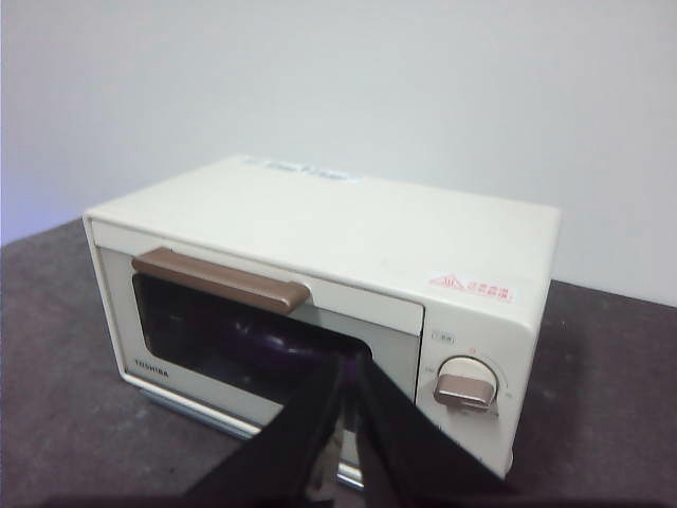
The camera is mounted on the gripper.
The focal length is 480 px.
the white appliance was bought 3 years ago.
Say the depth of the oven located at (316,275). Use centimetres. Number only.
31.7

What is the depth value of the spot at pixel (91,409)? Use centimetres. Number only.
47.2

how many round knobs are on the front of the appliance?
just one

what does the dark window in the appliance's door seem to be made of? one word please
glass

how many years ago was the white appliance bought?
it was bought 3 years ago.

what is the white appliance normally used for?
toasting or heating food

